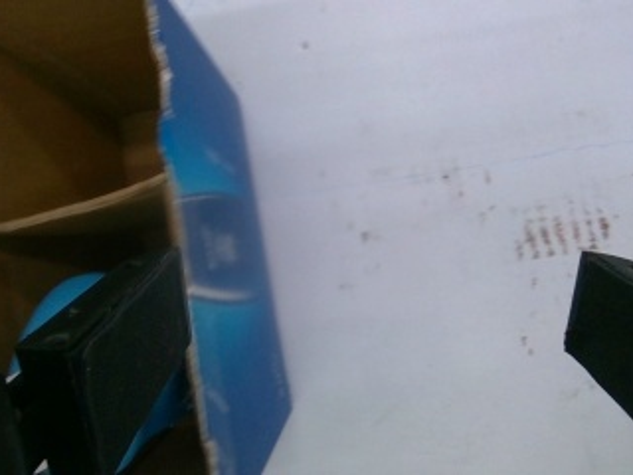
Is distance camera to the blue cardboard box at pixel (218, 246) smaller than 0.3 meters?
yes
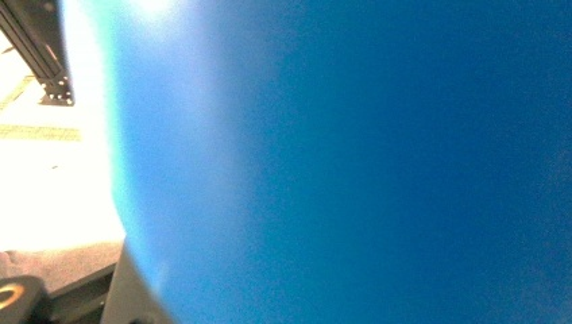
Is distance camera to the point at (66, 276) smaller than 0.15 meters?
no
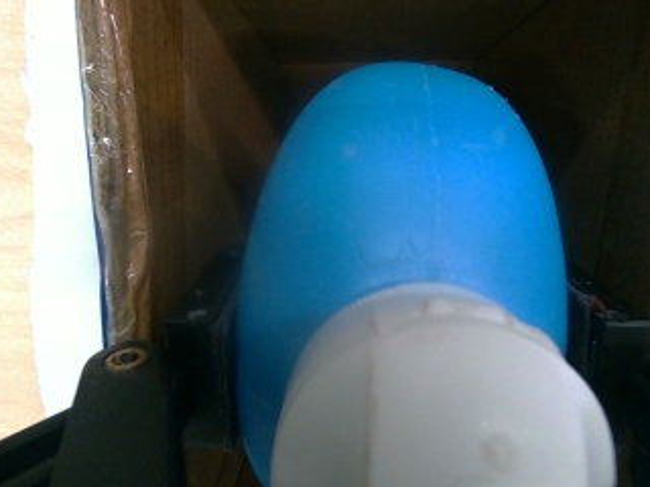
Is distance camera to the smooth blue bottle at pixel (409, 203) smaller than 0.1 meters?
yes
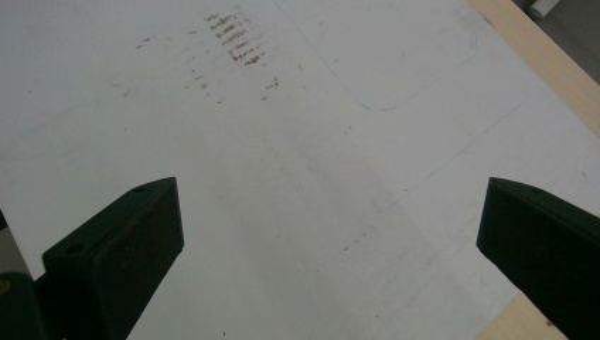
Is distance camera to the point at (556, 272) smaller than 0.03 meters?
no
